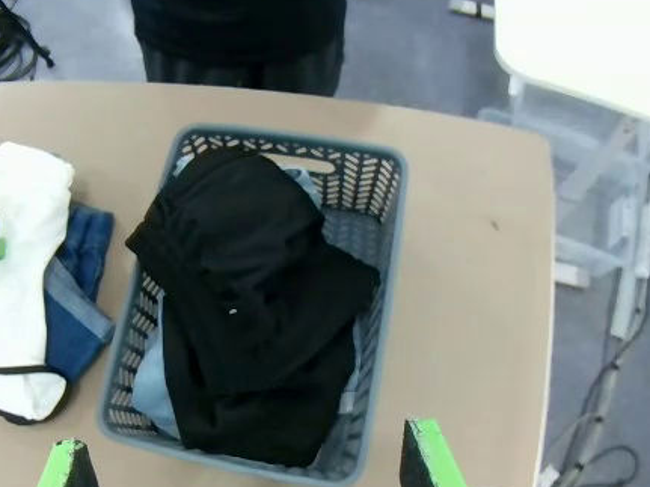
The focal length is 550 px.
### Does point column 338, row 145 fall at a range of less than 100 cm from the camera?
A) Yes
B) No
A)

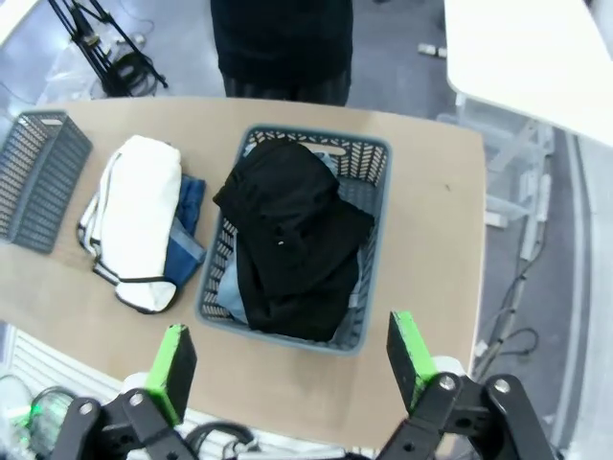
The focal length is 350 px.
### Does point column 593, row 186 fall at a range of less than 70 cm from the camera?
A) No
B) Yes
A)

